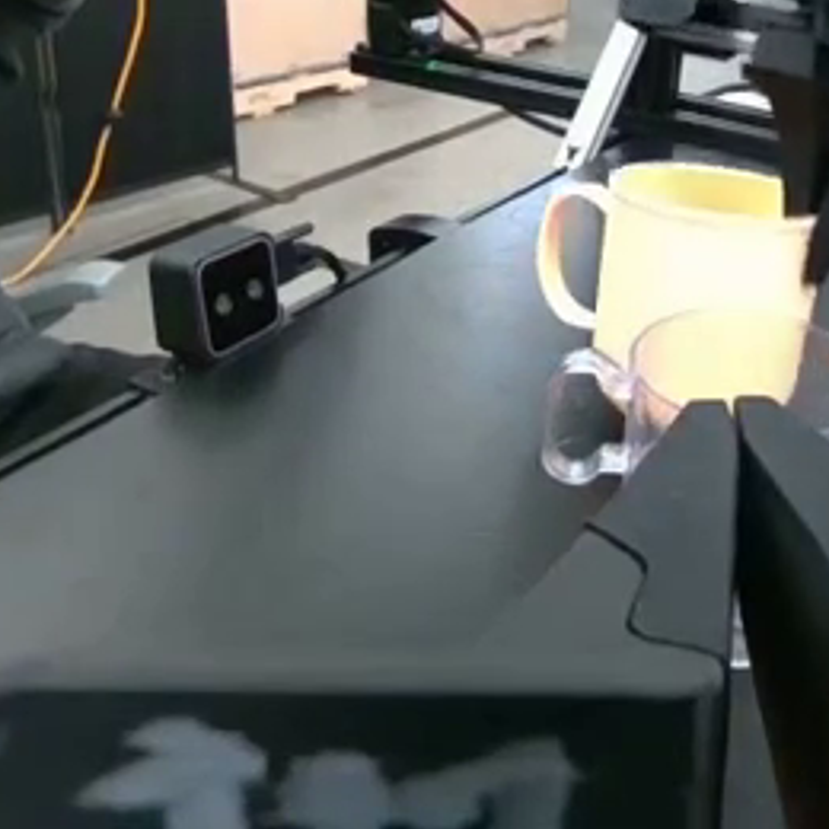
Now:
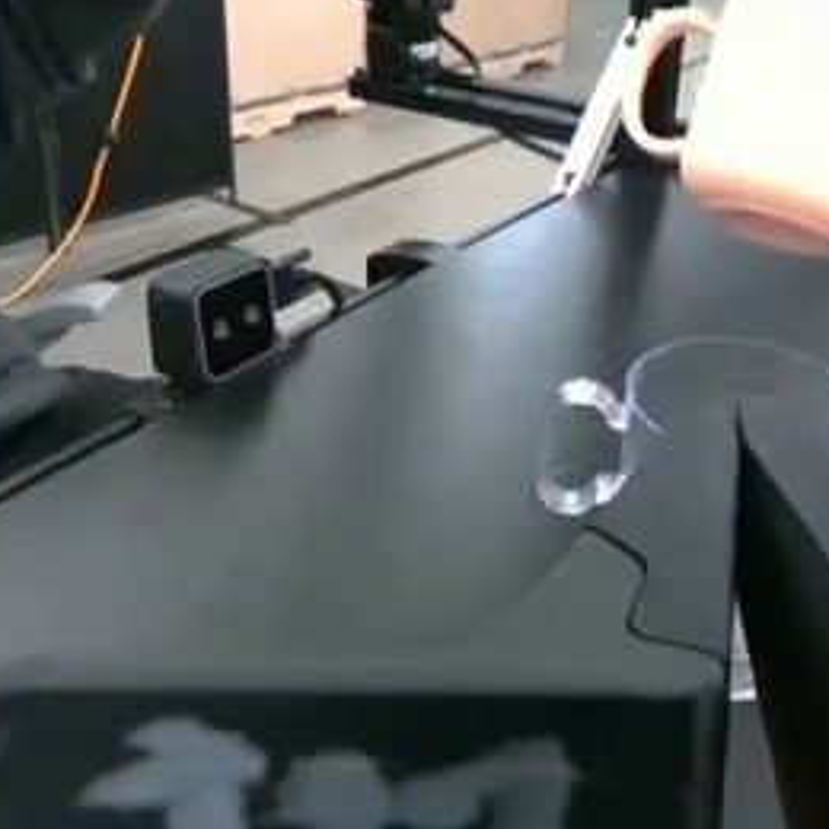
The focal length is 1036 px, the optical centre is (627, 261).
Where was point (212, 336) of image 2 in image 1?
[214, 310]
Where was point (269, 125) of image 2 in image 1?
[272, 104]
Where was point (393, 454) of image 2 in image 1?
[396, 428]
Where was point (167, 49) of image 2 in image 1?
[167, 28]
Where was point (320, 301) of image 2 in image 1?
[322, 275]
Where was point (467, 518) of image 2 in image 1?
[470, 491]
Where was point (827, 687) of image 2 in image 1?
on the gripper
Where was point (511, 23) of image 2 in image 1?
[514, 0]
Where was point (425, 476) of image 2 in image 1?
[428, 450]
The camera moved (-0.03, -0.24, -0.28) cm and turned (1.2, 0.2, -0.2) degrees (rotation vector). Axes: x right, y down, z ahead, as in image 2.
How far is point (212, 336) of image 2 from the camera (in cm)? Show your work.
Same point in image 1: (214, 310)
Lens distortion: small
Corrected for the turn = (214, 310) rotated by (-1.2, -0.2, 0.2) degrees = (209, 330)
Shift in y = 330 − 336 = -6 px, too small to triangulate
Estimated depth ≈ 42.3 cm
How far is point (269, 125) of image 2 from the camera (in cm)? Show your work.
Same point in image 1: (272, 104)
Lens distortion: small
Corrected for the turn = (272, 104) rotated by (-1.2, -0.2, 0.2) degrees = (270, 125)
Shift in x = 270 − 269 = 1 px, too small to triangulate
Estimated depth ≈ 320.3 cm
